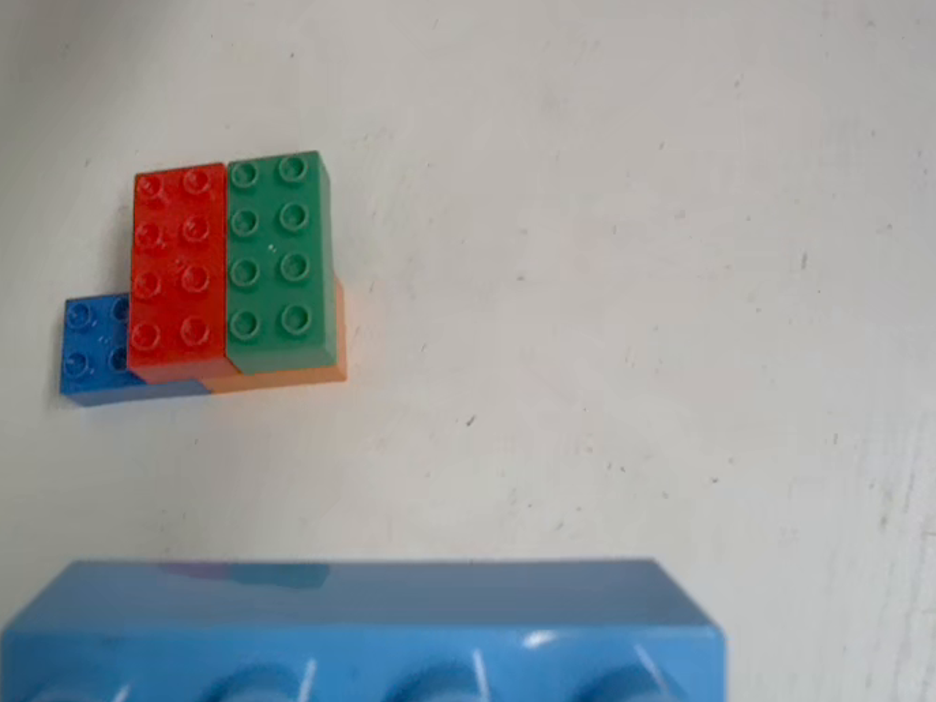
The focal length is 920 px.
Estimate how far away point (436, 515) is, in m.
0.29
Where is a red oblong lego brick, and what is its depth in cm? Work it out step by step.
Position in the image: (181, 198)
Endpoints: (173, 170), (182, 379)
Apparent size = sqrt((182 - 173)**2 + (379 - 170)**2) = 209 px
Physical size ~ 6.6 cm
Distance from the camera = focal length * physical size / apparent size = 920 * 6.6 / 209 = 29.1 cm
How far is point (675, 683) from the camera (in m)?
0.08
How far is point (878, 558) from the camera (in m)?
0.27
